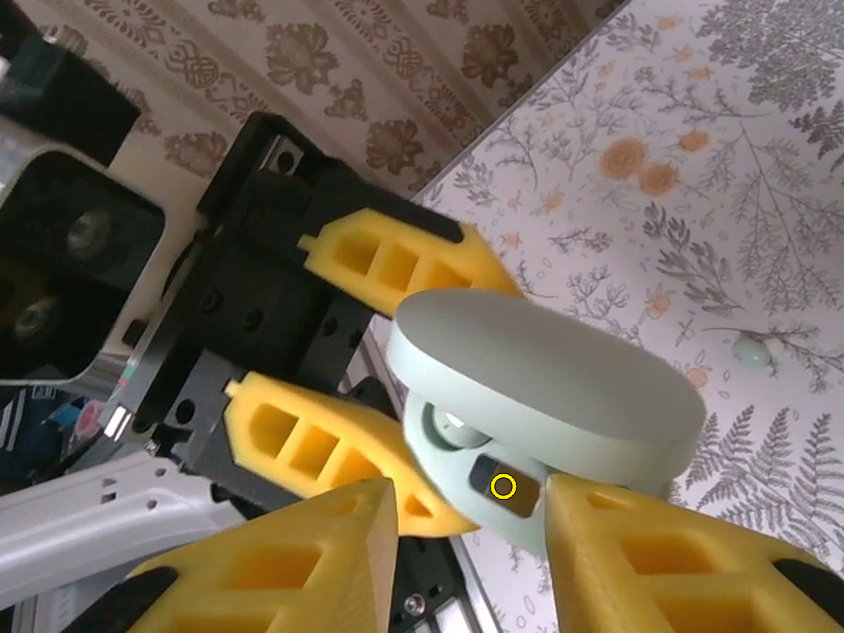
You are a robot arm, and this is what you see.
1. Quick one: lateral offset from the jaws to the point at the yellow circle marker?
Right: 7 millimeters.
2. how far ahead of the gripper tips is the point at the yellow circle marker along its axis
15 millimeters.
